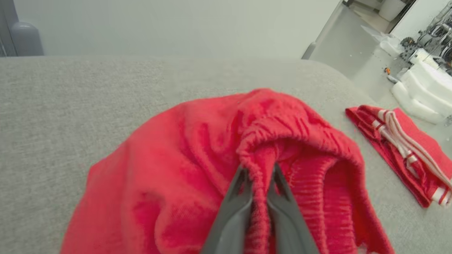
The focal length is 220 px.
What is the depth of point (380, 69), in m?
2.168
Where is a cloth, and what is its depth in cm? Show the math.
Location: (425, 169)
Opposite edges: (374, 107), (451, 200)
Span in the image = sqrt((451 - 374)^2 + (200 - 107)^2) = 121 px
Actual span: about 15.2 cm
Distance from the camera = focal length * actual span / span in the image = 220 * 15.2 / 121 = 27.6 cm
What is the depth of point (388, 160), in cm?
30.9
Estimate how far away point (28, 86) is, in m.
0.166
